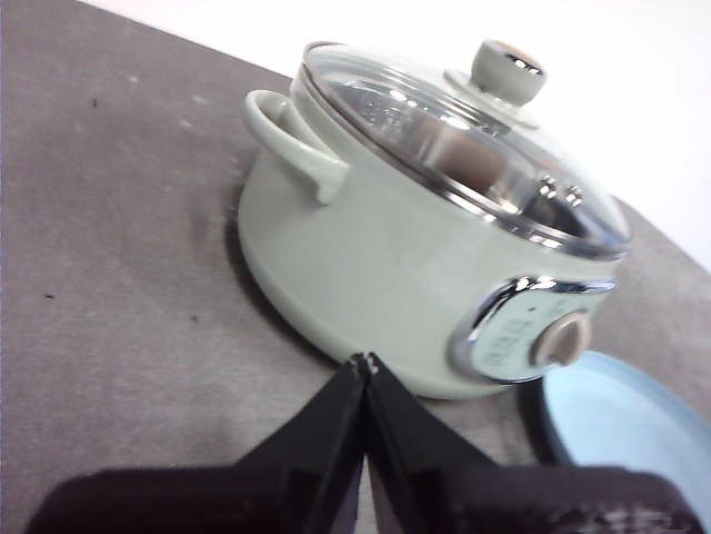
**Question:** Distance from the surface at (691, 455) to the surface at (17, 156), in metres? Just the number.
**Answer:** 0.537

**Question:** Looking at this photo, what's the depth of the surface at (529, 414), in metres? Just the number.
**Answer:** 0.361

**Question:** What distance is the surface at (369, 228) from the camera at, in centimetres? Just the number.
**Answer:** 25.0

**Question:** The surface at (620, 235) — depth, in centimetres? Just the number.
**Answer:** 30.7

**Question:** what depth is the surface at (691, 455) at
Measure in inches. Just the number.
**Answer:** 15.6

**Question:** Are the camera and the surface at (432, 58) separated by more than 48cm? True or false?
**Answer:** True.

